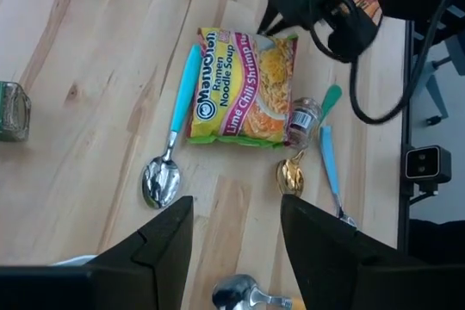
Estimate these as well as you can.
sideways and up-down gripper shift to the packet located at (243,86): Right by 0.8in and up by 1.0in.
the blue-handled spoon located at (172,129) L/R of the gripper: Left.
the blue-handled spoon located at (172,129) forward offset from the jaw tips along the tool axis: 7.6in.
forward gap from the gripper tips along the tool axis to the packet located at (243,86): 8.1in.
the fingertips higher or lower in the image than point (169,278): Higher.
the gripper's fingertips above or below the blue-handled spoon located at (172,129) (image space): Below.
